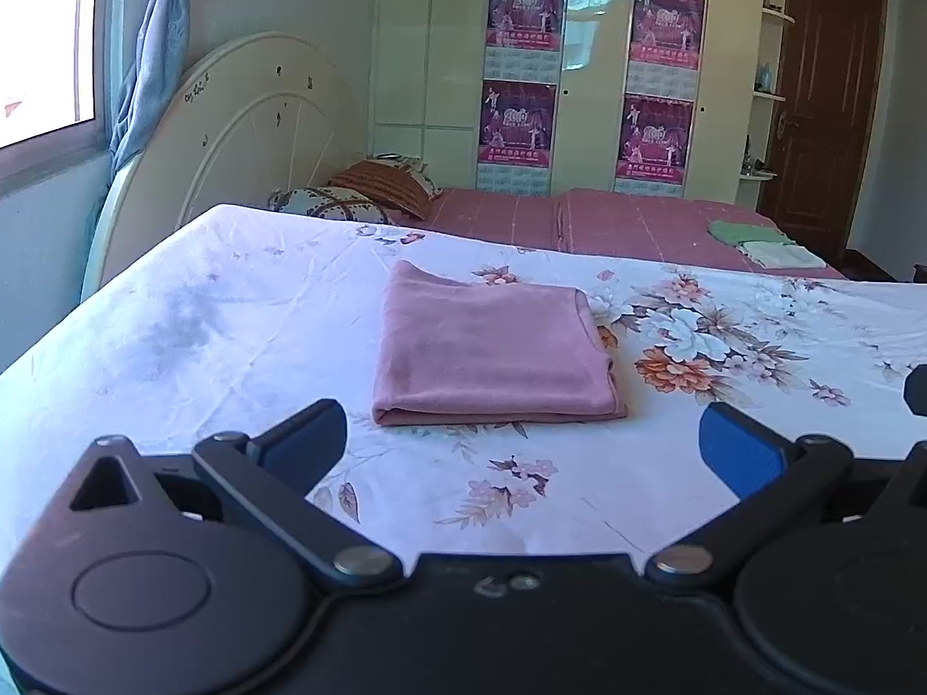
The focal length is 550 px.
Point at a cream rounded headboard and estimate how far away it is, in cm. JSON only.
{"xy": [248, 147], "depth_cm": 137.8}
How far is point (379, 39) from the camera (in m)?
2.52
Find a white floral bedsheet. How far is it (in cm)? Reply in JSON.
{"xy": [796, 365], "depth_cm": 61.6}
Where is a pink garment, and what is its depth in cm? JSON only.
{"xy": [491, 355], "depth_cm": 53.6}
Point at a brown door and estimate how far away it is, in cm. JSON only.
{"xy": [822, 109], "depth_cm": 308.9}
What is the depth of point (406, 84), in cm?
262.6
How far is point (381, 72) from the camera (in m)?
2.59
